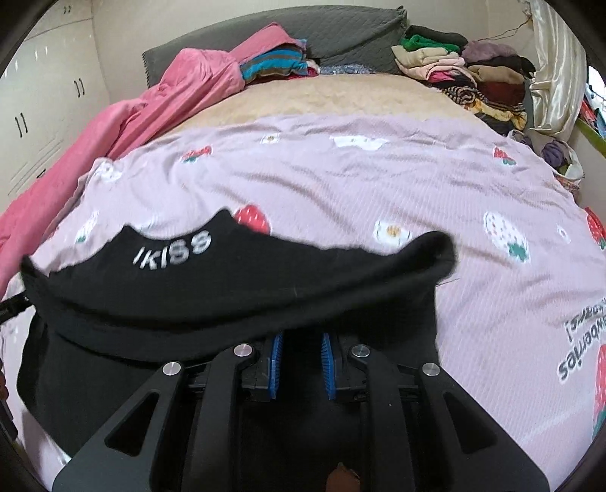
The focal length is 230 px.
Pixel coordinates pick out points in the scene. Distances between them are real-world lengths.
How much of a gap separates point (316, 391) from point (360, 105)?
27.23 inches

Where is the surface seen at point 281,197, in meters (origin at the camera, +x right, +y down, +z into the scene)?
(-0.021, -0.055, 0.246)

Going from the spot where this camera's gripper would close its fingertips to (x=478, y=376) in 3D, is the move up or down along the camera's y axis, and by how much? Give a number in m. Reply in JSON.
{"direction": "down", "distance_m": 0.049}

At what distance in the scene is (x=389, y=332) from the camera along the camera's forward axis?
123 millimetres

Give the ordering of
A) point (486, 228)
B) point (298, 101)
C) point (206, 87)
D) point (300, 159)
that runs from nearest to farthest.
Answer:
point (486, 228), point (300, 159), point (298, 101), point (206, 87)

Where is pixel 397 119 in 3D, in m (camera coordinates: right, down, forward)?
(0.186, -0.249, 0.371)

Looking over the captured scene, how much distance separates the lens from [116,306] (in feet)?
0.510

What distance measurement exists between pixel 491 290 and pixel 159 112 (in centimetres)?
100.1

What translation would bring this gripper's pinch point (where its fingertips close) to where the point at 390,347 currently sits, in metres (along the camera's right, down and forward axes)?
(0.050, 0.021, -0.010)

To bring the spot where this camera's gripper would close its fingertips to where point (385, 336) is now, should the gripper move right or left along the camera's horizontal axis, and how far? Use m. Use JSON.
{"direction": "right", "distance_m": 0.048}

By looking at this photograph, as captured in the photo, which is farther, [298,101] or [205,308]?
[298,101]

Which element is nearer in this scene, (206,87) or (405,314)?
(405,314)

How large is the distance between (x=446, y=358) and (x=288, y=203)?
200 millimetres

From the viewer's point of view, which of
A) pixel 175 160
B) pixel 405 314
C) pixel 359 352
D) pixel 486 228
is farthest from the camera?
pixel 175 160

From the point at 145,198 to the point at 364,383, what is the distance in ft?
1.192

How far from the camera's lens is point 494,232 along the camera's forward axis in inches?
7.20

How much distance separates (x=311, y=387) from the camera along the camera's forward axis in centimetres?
11.4

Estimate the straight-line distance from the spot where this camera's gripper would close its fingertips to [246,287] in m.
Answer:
0.053

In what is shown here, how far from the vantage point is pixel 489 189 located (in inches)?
9.14

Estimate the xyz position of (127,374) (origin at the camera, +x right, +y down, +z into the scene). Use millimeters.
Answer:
(-133, 96, 120)

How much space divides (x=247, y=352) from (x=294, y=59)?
1.518 m

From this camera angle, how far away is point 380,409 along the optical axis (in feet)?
0.165

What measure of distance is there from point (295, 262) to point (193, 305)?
8.4cm

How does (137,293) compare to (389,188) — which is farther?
(389,188)

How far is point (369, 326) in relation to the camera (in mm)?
123

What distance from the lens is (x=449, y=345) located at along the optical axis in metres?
0.125

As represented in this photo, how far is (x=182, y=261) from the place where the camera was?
18.6 cm
